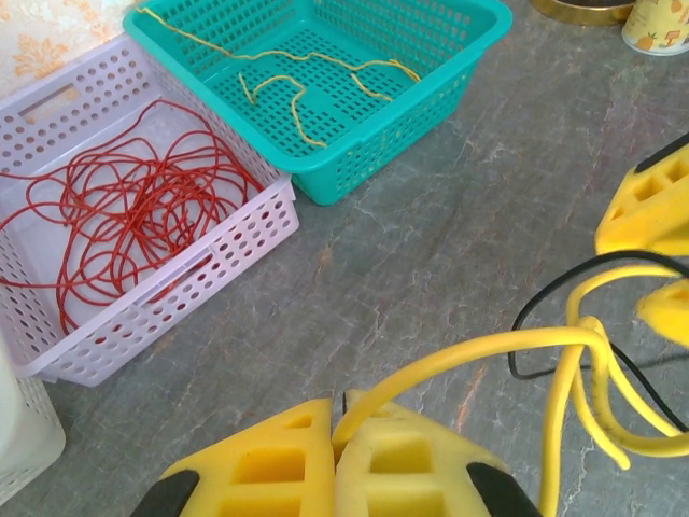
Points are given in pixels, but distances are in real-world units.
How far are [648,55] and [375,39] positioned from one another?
30.7 centimetres

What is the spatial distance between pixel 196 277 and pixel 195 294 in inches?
0.95

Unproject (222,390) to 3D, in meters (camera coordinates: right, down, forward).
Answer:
(-0.096, 0.108, 0.348)

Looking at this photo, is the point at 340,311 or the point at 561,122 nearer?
the point at 340,311

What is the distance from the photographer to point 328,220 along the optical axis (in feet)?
1.374

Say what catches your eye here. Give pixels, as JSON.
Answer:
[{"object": "yellow cable", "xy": [506, 343]}]

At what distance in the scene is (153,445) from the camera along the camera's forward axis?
1.096ft

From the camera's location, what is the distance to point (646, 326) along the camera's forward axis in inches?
12.75

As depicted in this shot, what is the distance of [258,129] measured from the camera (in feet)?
1.614

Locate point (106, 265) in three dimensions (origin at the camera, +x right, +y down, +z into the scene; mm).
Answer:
(-235, 6, 424)

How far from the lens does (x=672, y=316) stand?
0.149m

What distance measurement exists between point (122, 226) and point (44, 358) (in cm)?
18.4

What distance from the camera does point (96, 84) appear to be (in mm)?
502

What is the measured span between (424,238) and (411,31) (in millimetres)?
243

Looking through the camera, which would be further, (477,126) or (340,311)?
(477,126)

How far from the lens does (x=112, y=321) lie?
320 mm

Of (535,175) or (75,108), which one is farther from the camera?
(75,108)

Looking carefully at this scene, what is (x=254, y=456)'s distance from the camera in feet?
0.232
